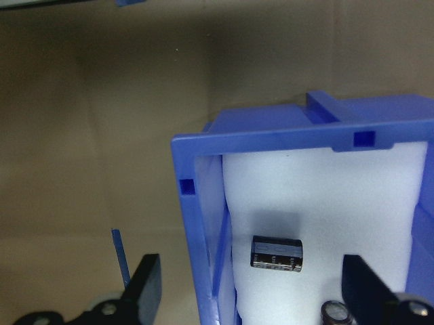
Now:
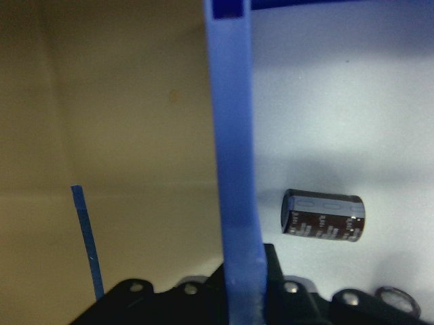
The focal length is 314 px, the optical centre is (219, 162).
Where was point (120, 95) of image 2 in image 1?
[147, 164]
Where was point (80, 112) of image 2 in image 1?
[117, 176]
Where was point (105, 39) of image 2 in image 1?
[136, 125]
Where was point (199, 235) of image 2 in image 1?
hidden
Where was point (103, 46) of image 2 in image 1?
[134, 130]
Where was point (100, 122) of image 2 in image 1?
[133, 183]
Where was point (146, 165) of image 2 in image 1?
[168, 213]
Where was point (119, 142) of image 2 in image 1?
[147, 197]
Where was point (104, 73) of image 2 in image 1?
[135, 149]
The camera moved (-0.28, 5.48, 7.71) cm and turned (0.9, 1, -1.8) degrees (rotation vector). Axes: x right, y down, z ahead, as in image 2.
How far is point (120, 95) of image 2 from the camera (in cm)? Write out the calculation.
In image 1: (147, 164)
Lens distortion: small
Without the rotation = (147, 164) rotated by (-0.9, -1, 1.8) degrees = (141, 167)
Disparity in y = 167 − 95 = 72 px
Pixels from centre = 167 − 162 = 5 px
Depth = (focal length × move down − pixels from centre × move ahead) / disparity = (314 × 5.48 − 5 × 7.71) / 72 = (1720.72 − 38.55) / 72 = 1682.17 / 72 = 23.4 cm
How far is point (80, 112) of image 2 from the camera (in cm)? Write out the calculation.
In image 1: (117, 176)
Lens distortion: small
Without the rotation = (117, 176) rotated by (-0.9, -1, 1.8) degrees = (110, 178)
Disparity in y = 178 − 112 = 66 px
Pixels from centre = 178 − 162 = 16 px
Depth = (focal length × move down − pixels from centre × move ahead) / disparity = (314 × 5.48 − 16 × 7.71) / 66 = (1720.72 − 123.36) / 66 = 1597.36 / 66 = 24.2 cm
